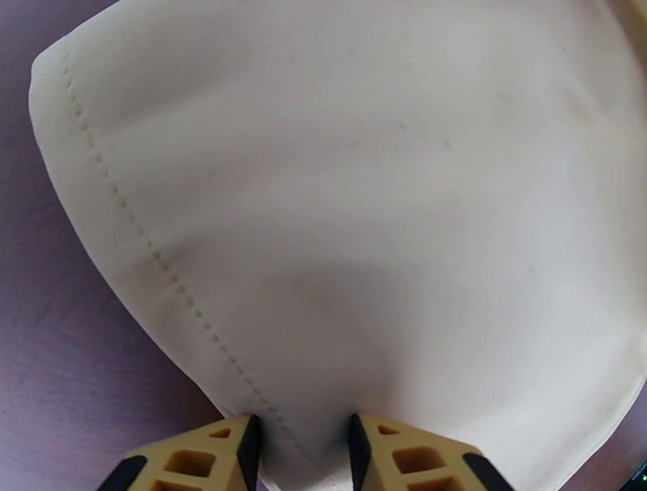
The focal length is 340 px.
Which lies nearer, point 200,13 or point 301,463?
point 200,13

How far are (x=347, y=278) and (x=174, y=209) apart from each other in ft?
0.14

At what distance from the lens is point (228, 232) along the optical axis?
77 mm

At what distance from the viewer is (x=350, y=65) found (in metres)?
0.07

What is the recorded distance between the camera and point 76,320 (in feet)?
0.26

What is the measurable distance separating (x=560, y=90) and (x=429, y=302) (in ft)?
0.29

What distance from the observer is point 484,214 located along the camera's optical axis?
8.4 centimetres

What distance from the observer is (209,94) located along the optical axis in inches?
2.79

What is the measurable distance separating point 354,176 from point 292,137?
1.7 cm

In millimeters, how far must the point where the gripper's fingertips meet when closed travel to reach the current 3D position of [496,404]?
61

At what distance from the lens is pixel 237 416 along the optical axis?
3.30 inches

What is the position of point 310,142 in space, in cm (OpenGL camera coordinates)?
(0.0, 2.5, -7.5)

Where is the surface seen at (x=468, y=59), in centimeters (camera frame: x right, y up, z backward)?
(4.5, 5.5, -7.6)

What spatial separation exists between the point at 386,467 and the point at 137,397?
0.07 m

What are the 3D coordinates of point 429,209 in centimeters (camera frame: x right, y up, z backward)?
(3.0, 1.1, -8.1)

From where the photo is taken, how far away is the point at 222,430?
76 millimetres

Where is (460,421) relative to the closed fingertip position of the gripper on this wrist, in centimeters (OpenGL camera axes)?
(4.7, -0.6, -0.3)

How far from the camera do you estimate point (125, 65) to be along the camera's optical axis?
0.219 feet

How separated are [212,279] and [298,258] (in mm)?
21

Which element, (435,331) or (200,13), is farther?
(435,331)

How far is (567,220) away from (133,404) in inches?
5.90

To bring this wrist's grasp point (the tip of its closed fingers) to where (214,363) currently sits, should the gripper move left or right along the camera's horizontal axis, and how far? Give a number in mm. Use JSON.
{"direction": "left", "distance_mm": 27}

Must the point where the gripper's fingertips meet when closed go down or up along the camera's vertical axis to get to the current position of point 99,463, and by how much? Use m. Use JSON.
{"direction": "down", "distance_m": 0.029}

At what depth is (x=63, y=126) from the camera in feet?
0.22

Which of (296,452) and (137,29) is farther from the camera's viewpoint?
(296,452)
